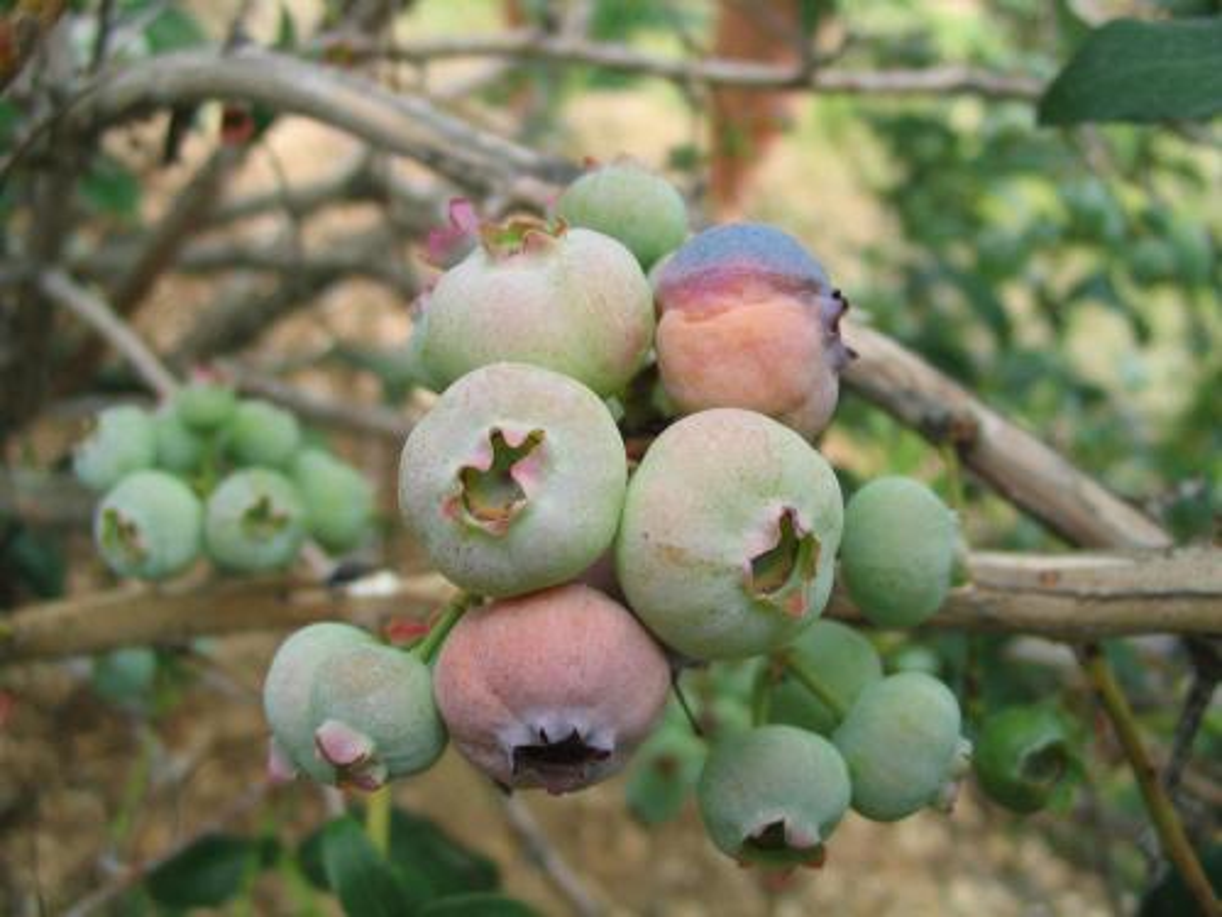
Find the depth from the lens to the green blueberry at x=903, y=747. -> 12.3 centimeters
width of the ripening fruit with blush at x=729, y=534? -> 1.4 centimeters
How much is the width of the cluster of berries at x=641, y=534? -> 4.1 centimeters
